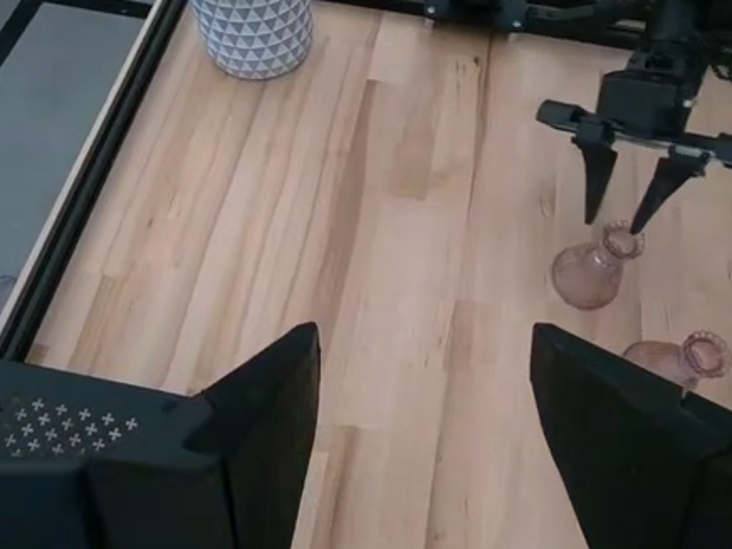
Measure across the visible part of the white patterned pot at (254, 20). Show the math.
Real size ≈ 12.1 cm
Opposite edges: (205, 42), (309, 9)
Size in the image = √((309 - 205)² + (42 - 9)²) = 109 px
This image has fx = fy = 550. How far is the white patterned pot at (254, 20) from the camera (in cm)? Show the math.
Distance = focal length × real size / size in the image = 550 × 12.1 / 109 = 61.1 cm
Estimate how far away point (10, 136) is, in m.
1.592
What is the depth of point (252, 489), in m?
0.067
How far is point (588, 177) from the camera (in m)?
0.487
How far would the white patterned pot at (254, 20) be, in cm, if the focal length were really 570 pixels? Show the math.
Distance = focal length × real size / size in the image = 570 × 12.1 / 109 = 63.3 cm
